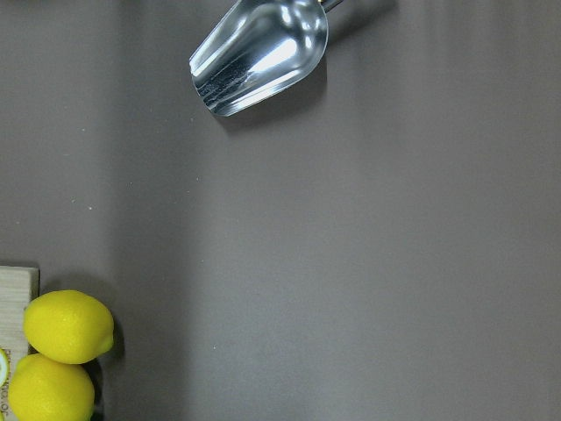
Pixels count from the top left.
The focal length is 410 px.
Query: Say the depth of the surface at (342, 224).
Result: roughly 42.9 centimetres
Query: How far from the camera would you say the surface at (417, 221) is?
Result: roughly 42.9 centimetres
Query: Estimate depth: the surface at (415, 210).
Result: roughly 42.8 centimetres
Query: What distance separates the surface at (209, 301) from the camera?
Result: roughly 43.3 centimetres
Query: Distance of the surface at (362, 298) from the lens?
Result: roughly 43.1 centimetres
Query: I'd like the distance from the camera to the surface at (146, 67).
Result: roughly 42.6 centimetres
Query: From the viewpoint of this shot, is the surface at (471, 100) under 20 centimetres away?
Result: no
